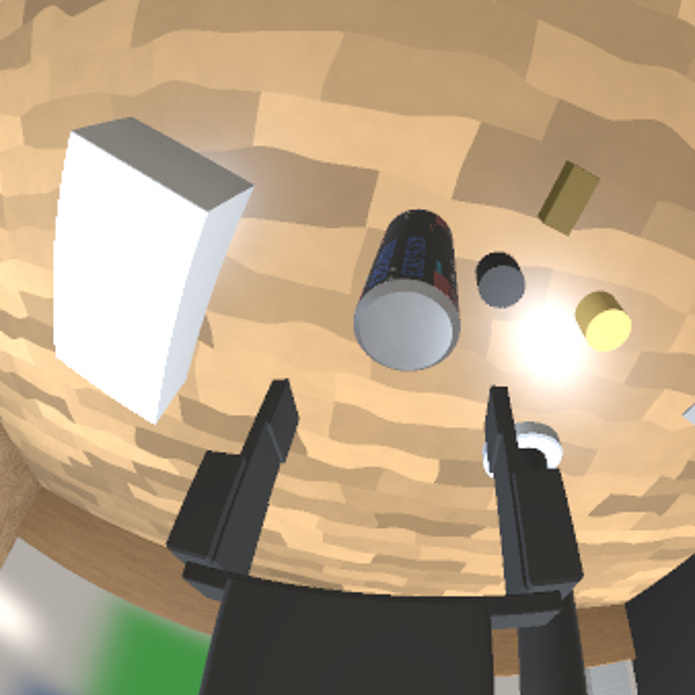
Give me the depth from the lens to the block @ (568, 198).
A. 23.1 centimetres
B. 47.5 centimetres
A
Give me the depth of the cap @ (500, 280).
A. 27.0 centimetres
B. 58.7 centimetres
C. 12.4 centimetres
A
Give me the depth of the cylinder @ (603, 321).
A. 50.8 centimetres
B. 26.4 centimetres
B
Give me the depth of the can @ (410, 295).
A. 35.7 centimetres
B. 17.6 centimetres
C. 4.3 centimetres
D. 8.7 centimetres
B
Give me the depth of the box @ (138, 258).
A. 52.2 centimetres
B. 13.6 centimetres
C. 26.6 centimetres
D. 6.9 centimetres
C
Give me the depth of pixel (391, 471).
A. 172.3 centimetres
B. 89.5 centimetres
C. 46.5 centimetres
C
